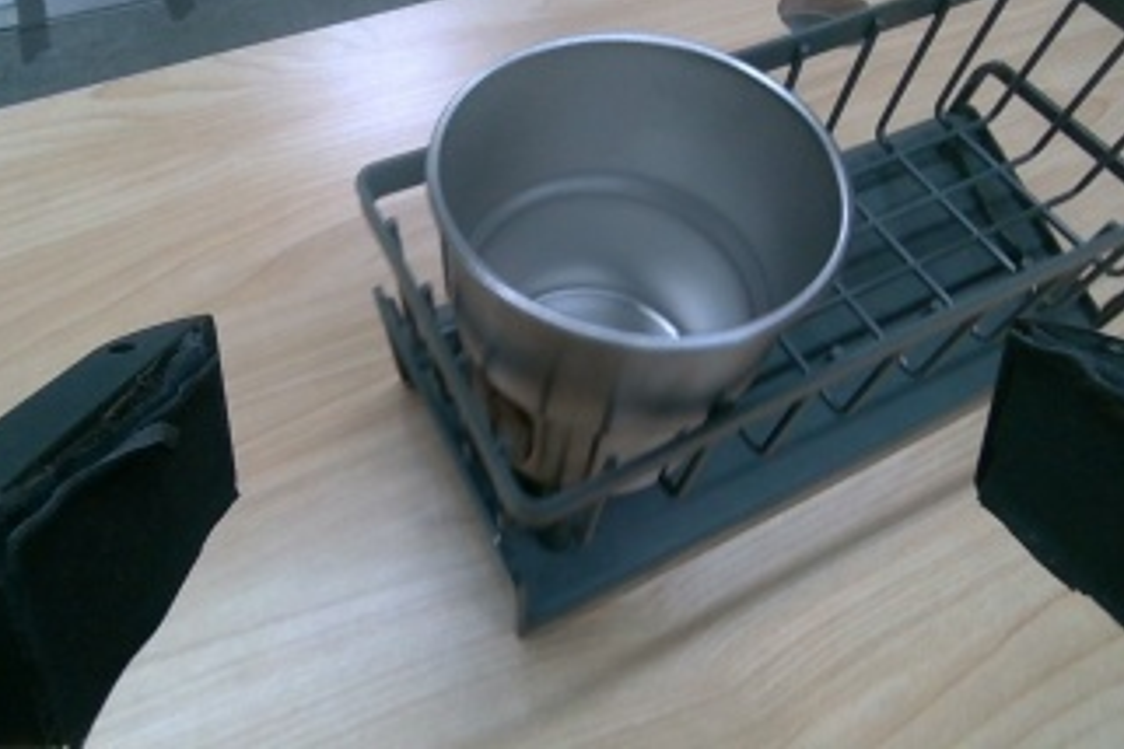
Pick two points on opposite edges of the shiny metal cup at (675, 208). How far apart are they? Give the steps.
Physical size ≈ 8.2 cm
Endpoints: (455, 312), (826, 138)
Apparent size = √((826 − 455)² + (312 − 138)²) = 410 px
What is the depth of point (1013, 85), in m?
0.256
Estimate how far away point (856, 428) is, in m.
0.239
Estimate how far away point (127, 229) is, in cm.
29.5
